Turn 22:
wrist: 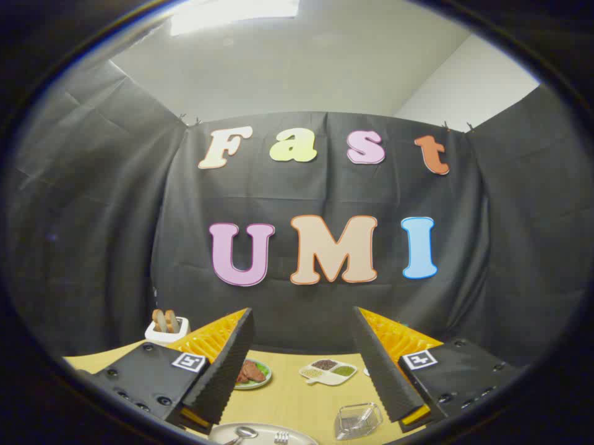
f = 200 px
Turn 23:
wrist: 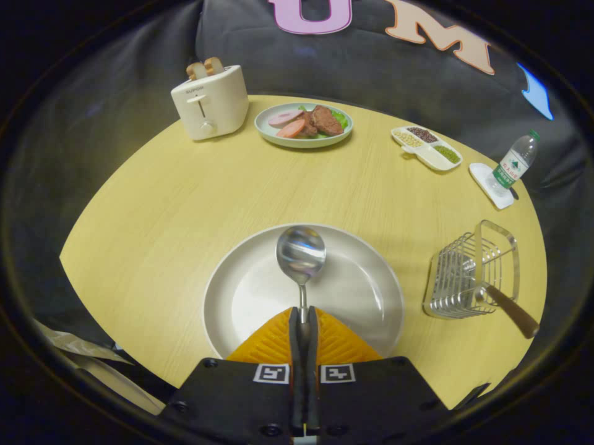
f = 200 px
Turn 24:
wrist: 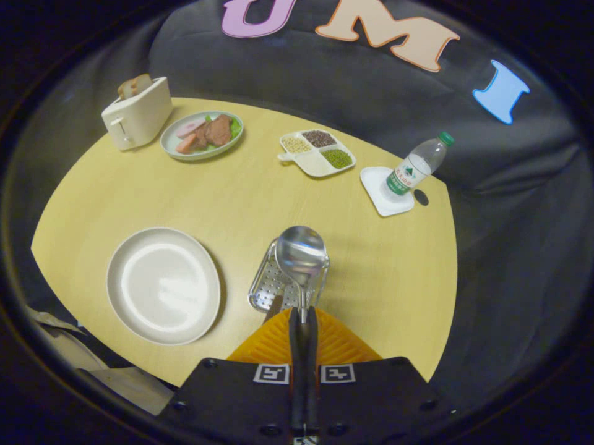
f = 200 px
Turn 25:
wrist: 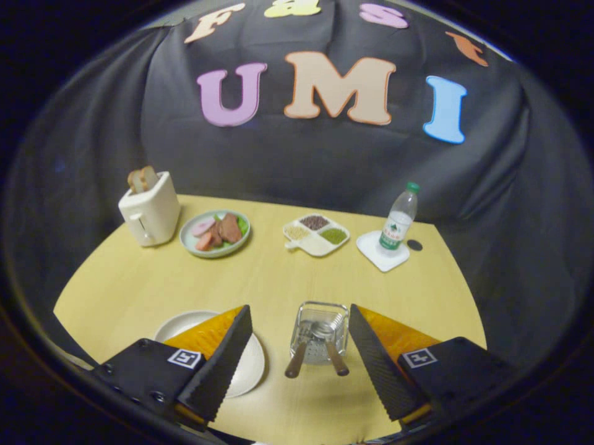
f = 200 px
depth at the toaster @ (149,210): 43.5 cm.
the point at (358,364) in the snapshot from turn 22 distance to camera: 50.4 cm.
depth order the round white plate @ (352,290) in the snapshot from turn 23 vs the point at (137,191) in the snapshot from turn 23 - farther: The point at (137,191) in the snapshot from turn 23.
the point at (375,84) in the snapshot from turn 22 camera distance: 161.9 cm.
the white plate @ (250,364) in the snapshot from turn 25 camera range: 24.0 cm.
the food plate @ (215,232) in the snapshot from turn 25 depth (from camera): 51.1 cm.
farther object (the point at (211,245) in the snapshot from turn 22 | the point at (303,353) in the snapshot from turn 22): The point at (211,245) in the snapshot from turn 22.
